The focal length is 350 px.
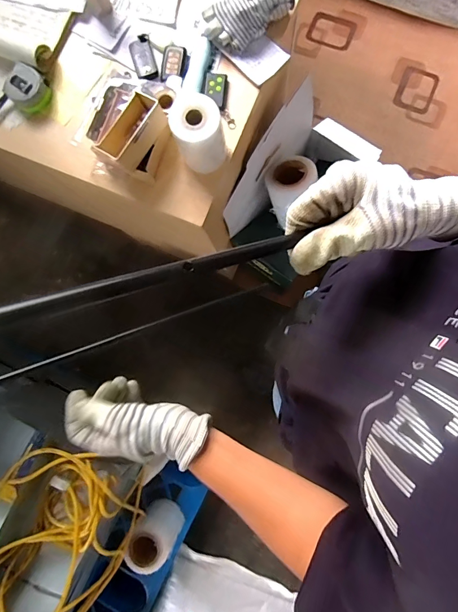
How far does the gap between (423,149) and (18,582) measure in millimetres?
1798

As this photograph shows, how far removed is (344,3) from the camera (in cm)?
131.9

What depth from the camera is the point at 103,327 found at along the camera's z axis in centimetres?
119.9

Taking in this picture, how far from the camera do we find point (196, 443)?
332 mm

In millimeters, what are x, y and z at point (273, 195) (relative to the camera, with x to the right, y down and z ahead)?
(110, -273, 851)

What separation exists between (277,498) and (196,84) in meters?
0.61

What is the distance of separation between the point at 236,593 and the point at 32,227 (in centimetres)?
137.1

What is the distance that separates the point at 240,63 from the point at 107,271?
2.959 ft

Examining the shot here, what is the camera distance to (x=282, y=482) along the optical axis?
13.27 inches

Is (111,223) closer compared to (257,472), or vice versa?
(257,472)

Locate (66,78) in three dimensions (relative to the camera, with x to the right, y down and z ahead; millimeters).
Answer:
(-280, -393, 610)

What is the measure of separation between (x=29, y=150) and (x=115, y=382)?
47.4 cm

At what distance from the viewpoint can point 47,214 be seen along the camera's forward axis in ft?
4.17

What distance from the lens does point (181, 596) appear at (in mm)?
1110

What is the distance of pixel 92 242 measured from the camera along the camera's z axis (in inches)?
51.14

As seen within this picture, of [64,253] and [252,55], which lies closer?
[252,55]

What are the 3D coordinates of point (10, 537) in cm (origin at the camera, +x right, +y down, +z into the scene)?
(-51.2, 54.1, 88.9)

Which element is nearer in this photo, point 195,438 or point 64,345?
point 195,438

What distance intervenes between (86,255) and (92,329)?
0.29 meters

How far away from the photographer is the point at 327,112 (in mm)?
1332

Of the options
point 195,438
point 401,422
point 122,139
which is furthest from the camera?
point 122,139

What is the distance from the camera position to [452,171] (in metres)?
1.29

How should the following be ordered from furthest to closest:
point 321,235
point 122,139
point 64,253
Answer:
1. point 64,253
2. point 122,139
3. point 321,235
